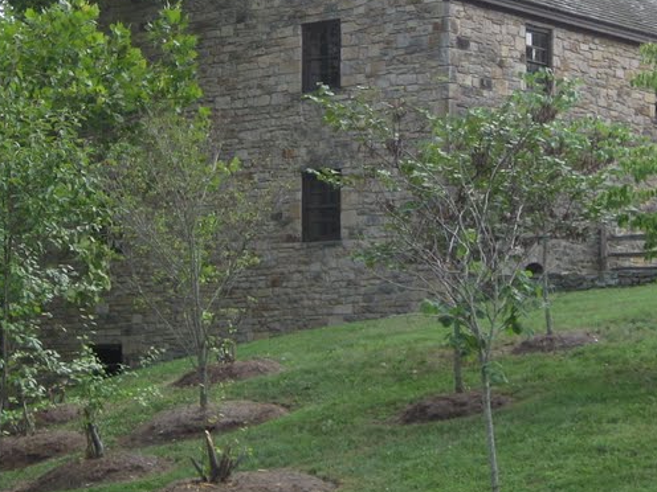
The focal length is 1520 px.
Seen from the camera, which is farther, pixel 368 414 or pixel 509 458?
pixel 368 414

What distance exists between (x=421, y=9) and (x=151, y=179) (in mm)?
6909

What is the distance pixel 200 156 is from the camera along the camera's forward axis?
1967 cm

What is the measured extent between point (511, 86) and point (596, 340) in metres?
7.69

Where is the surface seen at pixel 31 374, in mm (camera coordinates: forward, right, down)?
(14445, -2761, 1194)

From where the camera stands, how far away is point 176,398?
20169mm

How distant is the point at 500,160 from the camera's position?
13202mm

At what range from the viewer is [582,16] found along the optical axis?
87.0 ft

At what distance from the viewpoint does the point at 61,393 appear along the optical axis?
2209cm

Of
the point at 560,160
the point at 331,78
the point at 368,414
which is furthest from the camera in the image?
the point at 331,78

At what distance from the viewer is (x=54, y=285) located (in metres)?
14.3

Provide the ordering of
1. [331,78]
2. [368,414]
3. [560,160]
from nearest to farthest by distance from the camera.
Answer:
[560,160], [368,414], [331,78]

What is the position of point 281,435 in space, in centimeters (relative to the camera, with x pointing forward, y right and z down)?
(1679, -51, 206)

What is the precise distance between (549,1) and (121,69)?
41.1ft

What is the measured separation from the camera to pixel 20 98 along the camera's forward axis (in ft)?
43.9

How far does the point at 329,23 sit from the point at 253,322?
17.6ft

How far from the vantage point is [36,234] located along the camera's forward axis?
45.5ft

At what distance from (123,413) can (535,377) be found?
5667 millimetres

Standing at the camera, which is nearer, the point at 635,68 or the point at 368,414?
the point at 368,414

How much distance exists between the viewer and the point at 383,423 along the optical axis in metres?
16.6

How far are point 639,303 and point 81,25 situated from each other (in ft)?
33.7

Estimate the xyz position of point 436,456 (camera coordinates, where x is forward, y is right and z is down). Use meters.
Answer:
(14.60, 1.03, 2.00)

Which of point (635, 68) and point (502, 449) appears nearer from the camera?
point (502, 449)
